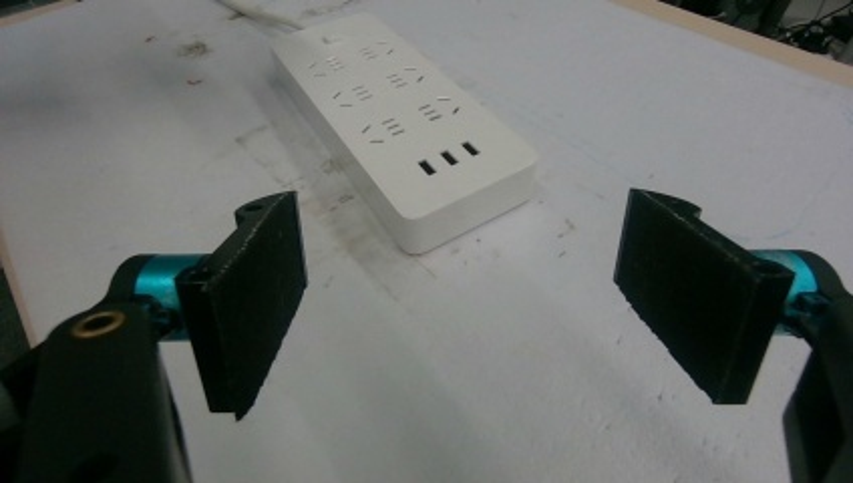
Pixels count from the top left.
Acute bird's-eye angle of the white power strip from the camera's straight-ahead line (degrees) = 30 degrees
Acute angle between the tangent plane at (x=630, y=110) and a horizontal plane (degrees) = 0 degrees
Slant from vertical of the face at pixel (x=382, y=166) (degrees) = 89 degrees
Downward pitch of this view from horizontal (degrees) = 51 degrees
